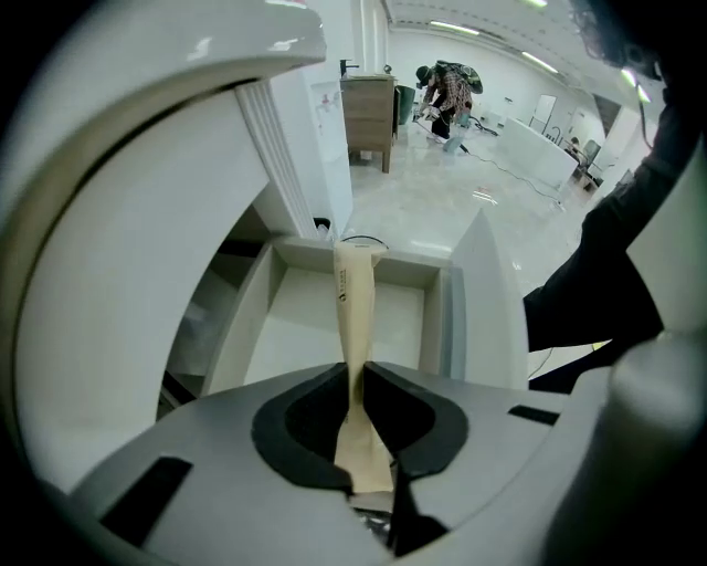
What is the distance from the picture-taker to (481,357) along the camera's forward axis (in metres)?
0.100

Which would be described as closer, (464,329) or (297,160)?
(464,329)

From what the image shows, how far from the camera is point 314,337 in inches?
8.11

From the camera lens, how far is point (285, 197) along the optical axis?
0.175 m

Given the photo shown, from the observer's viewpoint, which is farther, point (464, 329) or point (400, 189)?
point (400, 189)

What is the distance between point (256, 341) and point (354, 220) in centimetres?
100.1

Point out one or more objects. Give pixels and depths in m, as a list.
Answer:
- open white drawer (260, 322): 0.204 m

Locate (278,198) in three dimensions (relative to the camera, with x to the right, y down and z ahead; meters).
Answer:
(-0.087, -0.096, 0.170)

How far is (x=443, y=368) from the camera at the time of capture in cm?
13.0

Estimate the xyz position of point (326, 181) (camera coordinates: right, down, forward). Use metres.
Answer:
(-0.119, -0.426, 0.642)

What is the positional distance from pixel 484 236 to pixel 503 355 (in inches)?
3.87

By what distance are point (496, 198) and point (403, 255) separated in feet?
5.833

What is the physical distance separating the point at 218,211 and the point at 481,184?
80.23 inches

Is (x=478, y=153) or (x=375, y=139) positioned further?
(x=478, y=153)

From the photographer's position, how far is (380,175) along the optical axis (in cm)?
133.0

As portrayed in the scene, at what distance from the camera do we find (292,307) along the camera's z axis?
224mm

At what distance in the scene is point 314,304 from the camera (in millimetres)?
225

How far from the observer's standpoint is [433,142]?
1816mm
